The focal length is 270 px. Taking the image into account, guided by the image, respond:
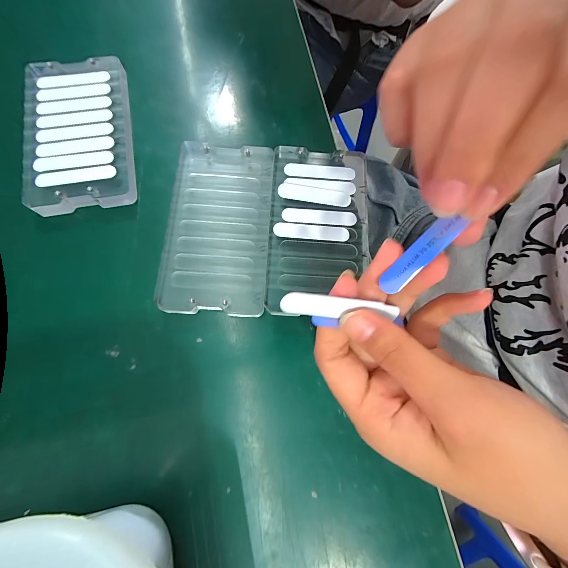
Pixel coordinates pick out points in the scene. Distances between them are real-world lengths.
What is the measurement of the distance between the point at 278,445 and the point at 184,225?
15.2 centimetres

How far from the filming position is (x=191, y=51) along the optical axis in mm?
227

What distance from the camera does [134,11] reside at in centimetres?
23.7

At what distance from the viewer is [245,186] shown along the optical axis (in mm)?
190

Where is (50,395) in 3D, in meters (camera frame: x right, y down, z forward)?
(-0.141, 0.067, 0.161)

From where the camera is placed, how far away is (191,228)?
0.587ft

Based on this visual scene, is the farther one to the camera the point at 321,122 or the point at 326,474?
the point at 321,122

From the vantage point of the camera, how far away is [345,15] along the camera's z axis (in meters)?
0.417

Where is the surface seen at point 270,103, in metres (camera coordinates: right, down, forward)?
(-0.011, -0.149, 0.220)

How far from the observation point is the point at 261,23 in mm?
242

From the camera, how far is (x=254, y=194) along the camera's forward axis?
18.8 cm

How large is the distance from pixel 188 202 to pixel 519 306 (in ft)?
0.877

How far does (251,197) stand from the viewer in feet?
0.615

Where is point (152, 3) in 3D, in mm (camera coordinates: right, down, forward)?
(-118, -252, 240)

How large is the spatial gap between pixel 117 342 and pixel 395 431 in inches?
6.51

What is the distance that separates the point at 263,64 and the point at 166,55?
0.275ft

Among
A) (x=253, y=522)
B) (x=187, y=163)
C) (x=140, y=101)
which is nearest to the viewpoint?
(x=253, y=522)

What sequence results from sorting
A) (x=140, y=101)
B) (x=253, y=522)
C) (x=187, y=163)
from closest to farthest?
(x=253, y=522) < (x=187, y=163) < (x=140, y=101)

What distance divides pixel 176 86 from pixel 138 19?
0.273 ft

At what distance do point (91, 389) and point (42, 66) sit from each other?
241mm

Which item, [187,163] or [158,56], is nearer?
[187,163]

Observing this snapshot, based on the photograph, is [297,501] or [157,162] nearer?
[297,501]

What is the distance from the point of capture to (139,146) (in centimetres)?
20.3
